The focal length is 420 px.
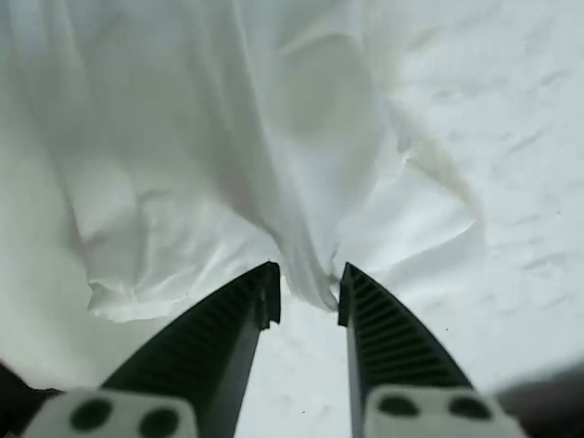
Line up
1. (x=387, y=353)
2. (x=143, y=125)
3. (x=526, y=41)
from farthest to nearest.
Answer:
1. (x=143, y=125)
2. (x=526, y=41)
3. (x=387, y=353)

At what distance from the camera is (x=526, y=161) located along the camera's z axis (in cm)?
16.8

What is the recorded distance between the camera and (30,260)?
210mm

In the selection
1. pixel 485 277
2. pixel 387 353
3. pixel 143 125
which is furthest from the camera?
pixel 485 277

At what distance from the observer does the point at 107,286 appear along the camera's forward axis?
0.191 metres

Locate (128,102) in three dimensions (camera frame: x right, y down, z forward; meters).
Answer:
(-0.064, -0.045, 0.165)

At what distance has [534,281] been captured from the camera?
0.639 ft

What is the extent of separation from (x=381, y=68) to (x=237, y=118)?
2.26 inches

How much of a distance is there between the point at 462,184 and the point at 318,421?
16.6 centimetres

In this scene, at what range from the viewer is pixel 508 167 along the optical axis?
17.0 cm

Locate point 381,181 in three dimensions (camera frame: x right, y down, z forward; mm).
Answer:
(36, -15, 168)

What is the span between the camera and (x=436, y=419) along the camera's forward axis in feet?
0.229

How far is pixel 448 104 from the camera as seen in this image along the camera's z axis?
16.0 cm

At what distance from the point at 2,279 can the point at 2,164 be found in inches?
2.59

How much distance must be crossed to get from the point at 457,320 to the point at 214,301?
0.471ft

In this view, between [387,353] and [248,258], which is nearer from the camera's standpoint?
[387,353]

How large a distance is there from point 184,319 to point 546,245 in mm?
163

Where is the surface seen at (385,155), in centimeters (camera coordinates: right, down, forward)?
(3.7, -2.5, 16.4)

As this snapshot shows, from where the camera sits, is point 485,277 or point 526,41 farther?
point 485,277

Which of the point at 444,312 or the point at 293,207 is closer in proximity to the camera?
the point at 293,207

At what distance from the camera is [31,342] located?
0.236 meters

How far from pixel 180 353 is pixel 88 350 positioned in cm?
17.3

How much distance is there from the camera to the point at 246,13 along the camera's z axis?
149 millimetres
